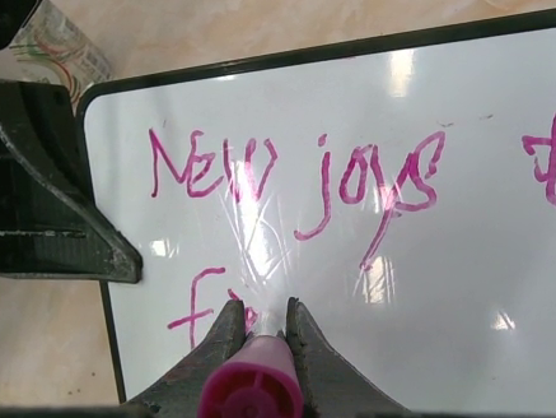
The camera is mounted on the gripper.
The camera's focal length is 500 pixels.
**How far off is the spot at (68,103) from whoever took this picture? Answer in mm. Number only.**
289

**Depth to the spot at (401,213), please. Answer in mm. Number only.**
186

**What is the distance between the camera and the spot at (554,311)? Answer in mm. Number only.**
168

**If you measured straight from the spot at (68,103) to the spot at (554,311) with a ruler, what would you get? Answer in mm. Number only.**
264

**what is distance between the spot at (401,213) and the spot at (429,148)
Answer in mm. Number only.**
26

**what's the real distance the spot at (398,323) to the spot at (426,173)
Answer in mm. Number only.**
59

